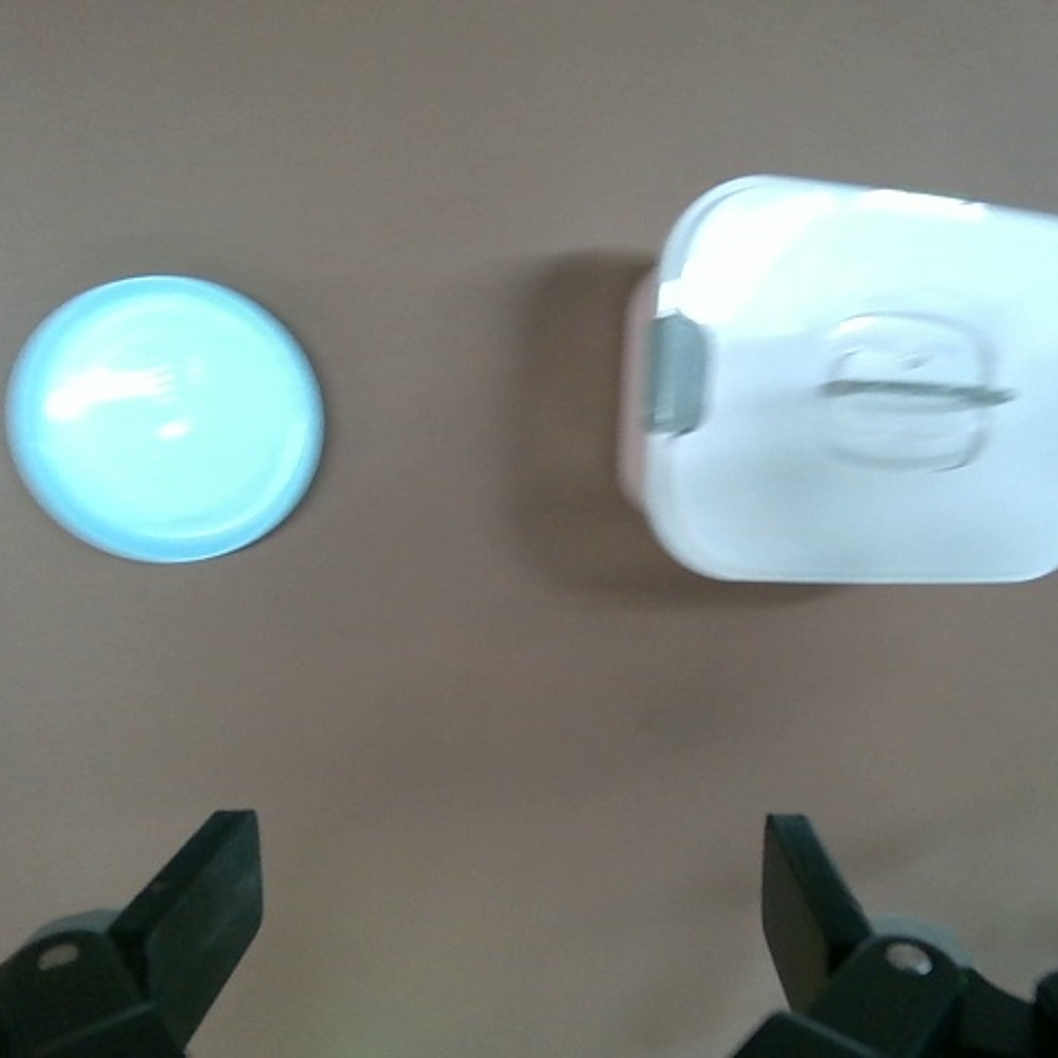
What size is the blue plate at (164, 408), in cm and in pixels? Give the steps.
Actual span ≈ 19.4 cm
Edges: (7, 418), (322, 418)
Span in pixels = 322 - 7 = 315 px
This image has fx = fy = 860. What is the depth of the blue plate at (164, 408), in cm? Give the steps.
Depth = focal length * actual span / span in pixels = 860 * 19.4 / 315 = 53.0 cm
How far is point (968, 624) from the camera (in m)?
0.750
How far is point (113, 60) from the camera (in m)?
0.537
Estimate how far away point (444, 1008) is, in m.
0.676
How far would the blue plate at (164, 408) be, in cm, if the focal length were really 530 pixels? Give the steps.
Depth = focal length * actual span / span in pixels = 530 * 19.4 / 315 = 32.6 cm
